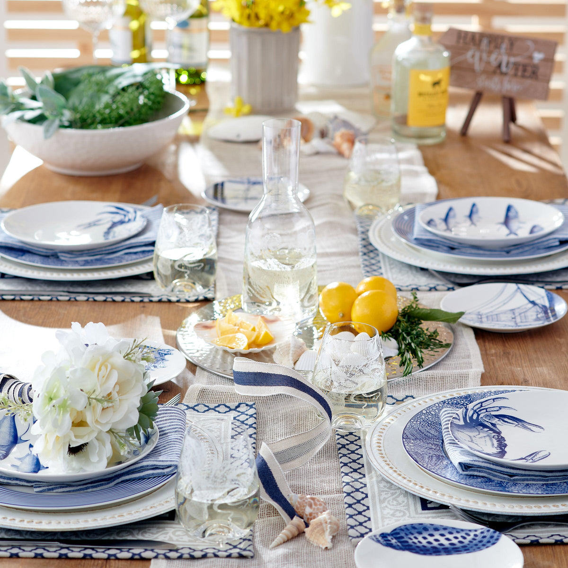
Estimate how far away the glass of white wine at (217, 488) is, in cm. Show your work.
Edge pixels: (218, 420), (218, 541)
Actual span ≈ 11.9 cm
Apparent span = 541 − 420 = 121 px
Focal length ≈ 1390 px
Distance = focal length × actual span / apparent span = 1390 × 11.9 / 121 = 136.7 cm
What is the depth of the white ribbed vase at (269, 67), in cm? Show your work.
Edge pixels: (264, 27), (264, 113)
Actual span ≈ 16.5 cm
Apparent span = 113 − 27 = 86 px
Distance = focal length × actual span / apparent span = 1390 × 16.5 / 86 = 266.7 cm
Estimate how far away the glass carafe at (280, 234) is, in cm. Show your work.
Edge pixels: (280, 118), (280, 316)
Actual span ≈ 24.7 cm
Apparent span = 316 − 118 = 198 px
Distance = focal length × actual span / apparent span = 1390 × 24.7 / 198 = 173.4 cm
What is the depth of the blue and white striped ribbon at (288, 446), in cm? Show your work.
Edge pixels: (236, 357), (297, 466)
Actual span ≈ 13.6 cm
Apparent span = √((297 − 236)² + (466 − 357)²) = 125 px
Distance = focal length × actual span / apparent span = 1390 × 13.6 / 125 = 151.2 cm
